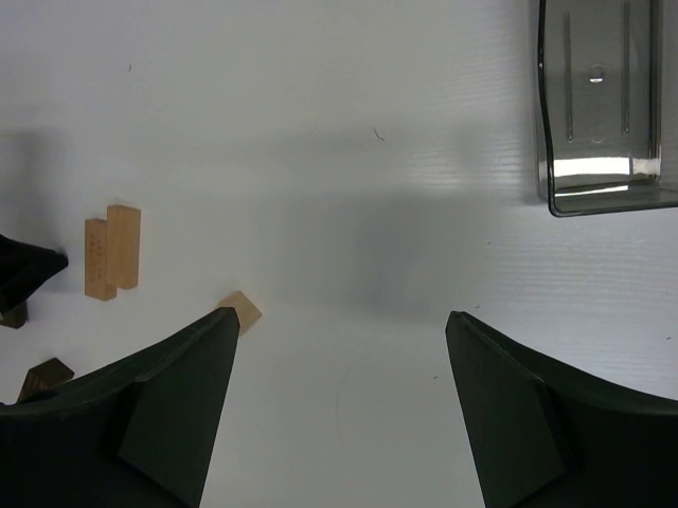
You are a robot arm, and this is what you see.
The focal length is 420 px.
Give me the range from the camera to the spot at (421, 173). In cm, please.
29.8

the depth at the spot at (397, 484)? In cm, please.
35.7

Give the depth of the spot at (465, 107) relative to the camera. In cm, please.
28.1

How far is it from the spot at (397, 484) over to the spot at (303, 419)? In cm, please.
9.8

